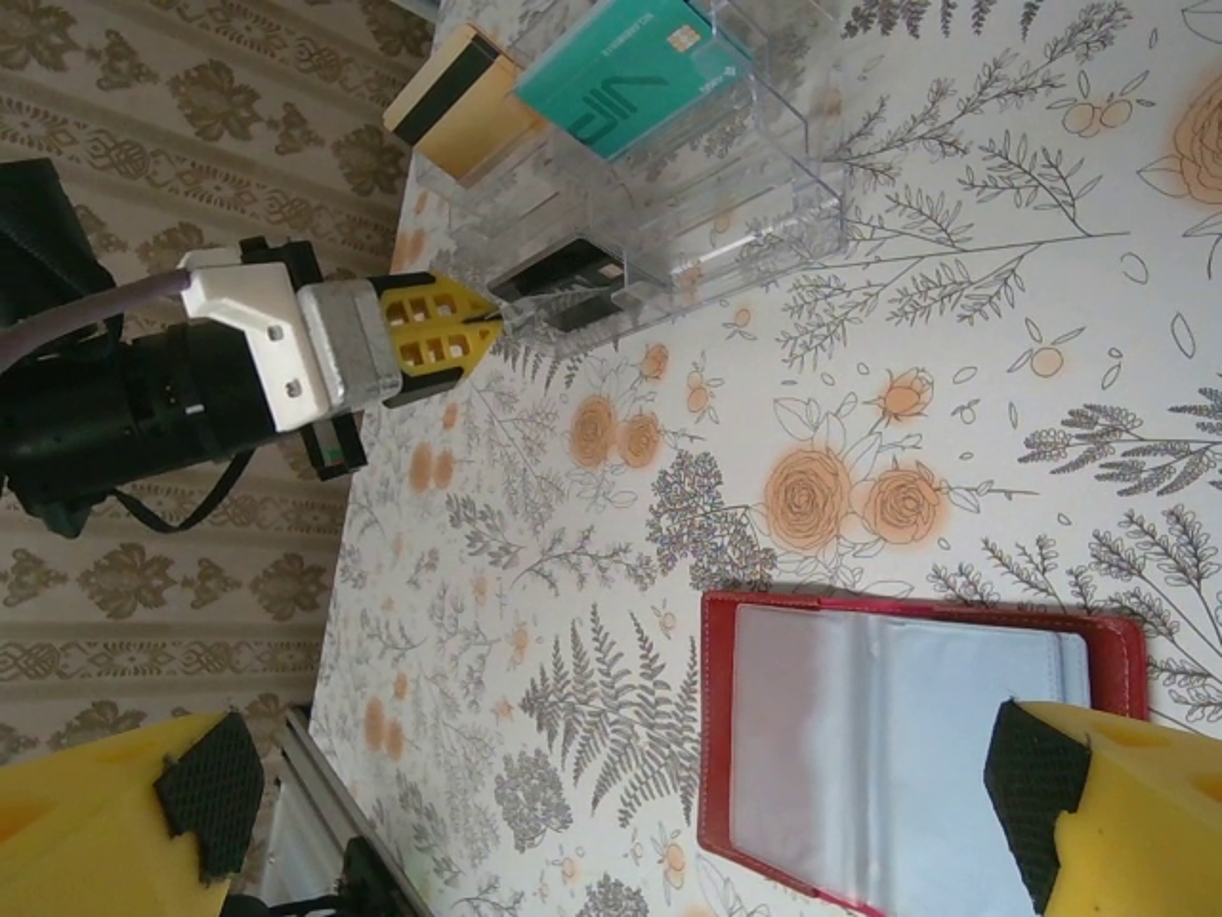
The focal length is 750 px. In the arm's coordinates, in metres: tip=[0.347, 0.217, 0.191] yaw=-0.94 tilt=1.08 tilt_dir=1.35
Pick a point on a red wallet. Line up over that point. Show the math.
Red wallet: pixel (1114, 639)
Spot straight below the gripper: (1120, 699)
Error right in the picture: about 0.002 m
Error up in the picture: about 0.016 m
Picture right, in the arm's axes = (cos(yaw), sin(yaw)) = (cos(-0.94), sin(-0.94)) = (0.590, -0.808)
Picture up, in the arm's axes = (-sin(yaw), cos(yaw)) = (0.808, 0.590)
Move = error right * picture right + error up * picture up = 0.002 * (0.590, -0.808) + 0.016 * (0.808, 0.590) = (0.014, 0.008) m
Goal = tip + move = (0.347, 0.217) + (0.014, 0.008) = (0.361, 0.225) m
Length of the move = sqrt(0.014^2 + 0.008^2) = 0.016 m
Lined up before the move (within 0.02 m)? 0.016 < 0.02, so yes
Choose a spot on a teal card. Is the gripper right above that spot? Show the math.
Teal card: pixel (642, 58)
Spot straight below the gripper: (1120, 699)
Error right in the picture: about -0.092 m
Error up in the picture: about 0.235 m
Picture right, in the arm's axes = (cos(yaw), sin(yaw)) = (cos(-0.94), sin(-0.94)) = (0.590, -0.808)
Picture up, in the arm's axes = (-sin(yaw), cos(yaw)) = (0.808, 0.590)
Move = error right * picture right + error up * picture up = -0.092 * (0.590, -0.808) + 0.235 * (0.808, 0.590) = (0.136, 0.213) m
Goal = tip + move = (0.347, 0.217) + (0.136, 0.213) = (0.483, 0.430) m
Length of the move = sqrt(0.136^2 + 0.213^2) = 0.253 m
Lined up (within 0.02 m)? 0.253 >= 0.02, so no
